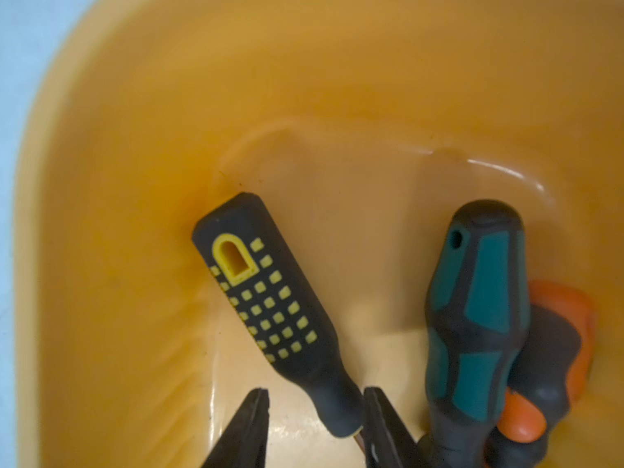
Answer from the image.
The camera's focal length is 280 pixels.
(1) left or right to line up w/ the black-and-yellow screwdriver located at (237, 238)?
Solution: Left, that's it.
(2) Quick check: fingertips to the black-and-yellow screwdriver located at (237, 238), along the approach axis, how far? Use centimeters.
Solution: Approx. 1.5 cm.
